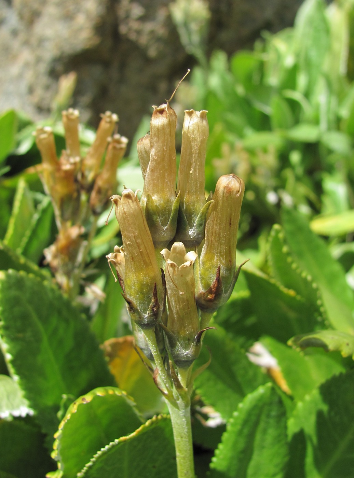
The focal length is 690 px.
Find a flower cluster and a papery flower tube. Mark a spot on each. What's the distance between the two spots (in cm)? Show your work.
Flower cluster: pixel (175, 239), depth ≈ 7.6 cm
Papery flower tube: pixel (162, 177), depth ≈ 7.3 cm
Difference across the image ≈ 0.7 cm
Depth difference = 7.6 - 7.3 = 0.3 cm
Straight-line distance = √(difference across the image² + depth difference²) = √(0.7² + 0.3²) = 0.8 cm
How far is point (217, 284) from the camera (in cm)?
7.3
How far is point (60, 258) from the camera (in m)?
0.105
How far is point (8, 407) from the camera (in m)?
0.094
